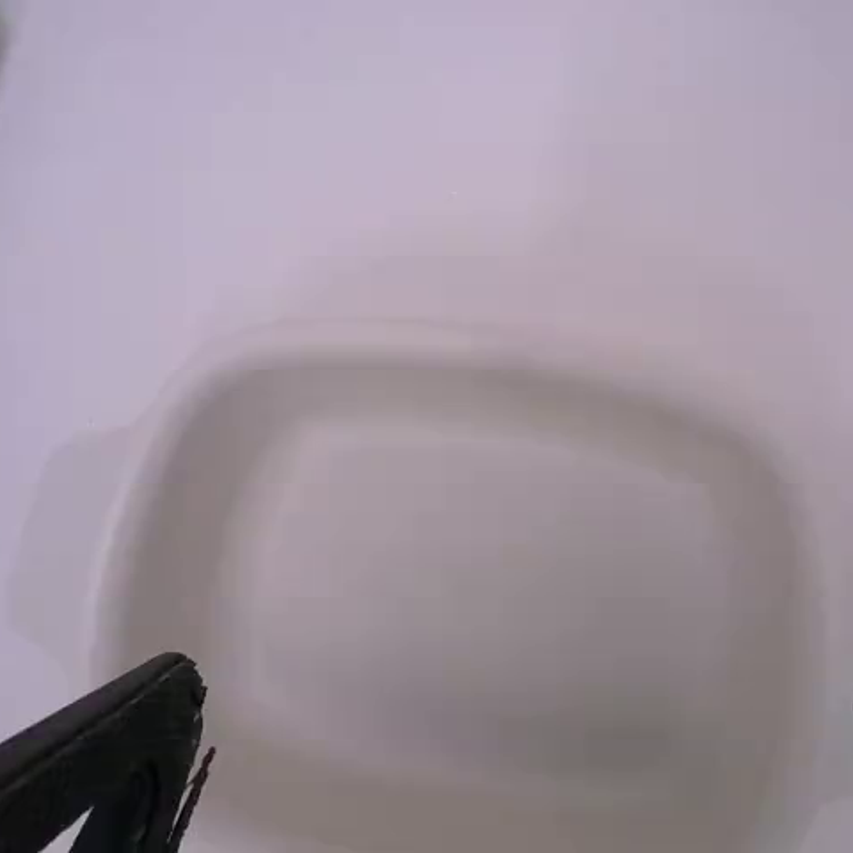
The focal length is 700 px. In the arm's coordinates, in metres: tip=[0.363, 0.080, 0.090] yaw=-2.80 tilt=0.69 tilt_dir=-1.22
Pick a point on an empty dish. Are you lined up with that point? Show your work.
Empty dish: pixel (491, 569)
Spot straight below the gripper: (542, 640)
Error right in the image ≈ -0.016 m
Error up in the image ≈ 0.022 m
Image right, in the arm's axes = (cos(yaw), sin(yaw)) = (cos(-2.80), sin(-2.80)) = (-0.942, -0.335)
Image up, in the arm's axes = (-sin(yaw), cos(yaw)) = (0.335, -0.942)
Move = error right × image right + error up × image up = -0.016 × (-0.942, -0.335) + 0.022 × (0.335, -0.942) = (0.022, -0.015) m
Goal = tip + move = (0.363, 0.080) + (0.022, -0.015) = (0.385, 0.065) m
Length of the move = √(0.022² + (-0.015)²) = 0.027 m
Lined up (within 0.02 m)? 0.027 ≥ 0.02, so no
